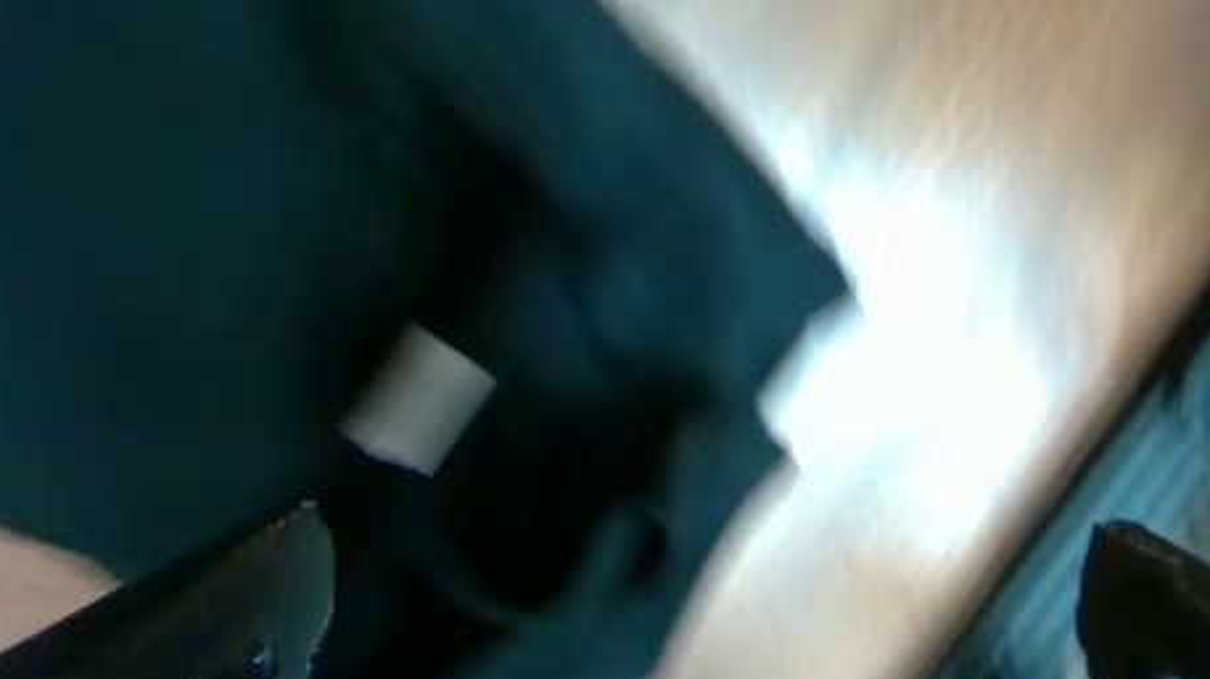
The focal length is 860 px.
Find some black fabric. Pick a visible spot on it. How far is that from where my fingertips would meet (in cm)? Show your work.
Where the fingertips would meet: pixel (703, 549), depth ≈ 9.5 cm
Black fabric: pixel (294, 125), depth ≈ 23.0 cm
Ahead = object depth - fingertip depth = 23.0 - 9.5 = 13.5 cm
Right of the fingertips ≈ -11.1 cm
Down from the fingertips ≈ -6.6 cm
Distance = √(ahead² + right² + down²) = √(13.5² + (-11.1)² + (-6.6)²) = 18.7 cm
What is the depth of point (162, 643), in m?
0.07
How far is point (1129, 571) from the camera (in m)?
0.08
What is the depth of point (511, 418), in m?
0.27
